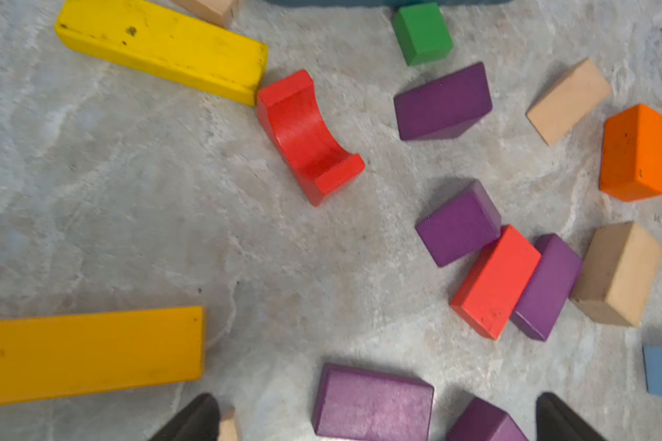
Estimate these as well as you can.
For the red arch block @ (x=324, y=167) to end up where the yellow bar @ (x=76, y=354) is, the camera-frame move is 94 millimeters left, 74 millimeters down and 37 millimeters back.
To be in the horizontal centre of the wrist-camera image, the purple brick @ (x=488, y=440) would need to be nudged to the left.
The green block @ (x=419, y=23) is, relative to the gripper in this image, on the right.
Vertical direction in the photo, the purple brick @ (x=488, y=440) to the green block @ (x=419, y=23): up.
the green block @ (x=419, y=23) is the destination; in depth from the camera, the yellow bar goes farther
